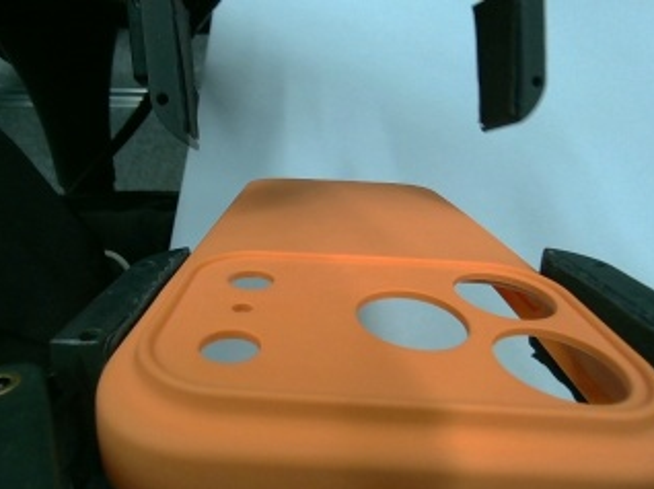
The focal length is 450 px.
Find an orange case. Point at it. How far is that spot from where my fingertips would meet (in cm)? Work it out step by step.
Where the fingertips would meet: pixel (359, 272), depth ≈ 11.2 cm
Orange case: pixel (348, 414), depth ≈ 5.1 cm
Forward = object depth - fingertip depth = 5.1 - 11.2 = -6.1 cm
Right of the fingertips ≈ -0.6 cm
Down from the fingertips ≈ 1.3 cm
Straight-line distance = √(forward² + right² + down²) = √((-6.1)² + (-0.6)² + 1.3²) = 6.3 cm
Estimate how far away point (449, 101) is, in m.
0.34
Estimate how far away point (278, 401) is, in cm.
5.1
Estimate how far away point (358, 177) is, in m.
0.28
